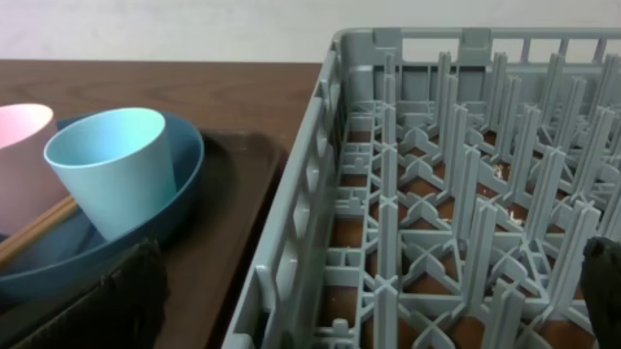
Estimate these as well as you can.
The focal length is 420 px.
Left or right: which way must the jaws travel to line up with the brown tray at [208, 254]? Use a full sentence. With the gripper as reference, the brown tray at [208, 254] sits to the left.
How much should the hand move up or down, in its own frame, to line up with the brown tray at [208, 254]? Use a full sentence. The up/down offset of the brown tray at [208, 254] from the tool axis, in gripper coordinates, is 15.1cm down.
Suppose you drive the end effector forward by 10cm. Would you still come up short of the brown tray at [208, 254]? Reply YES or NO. YES
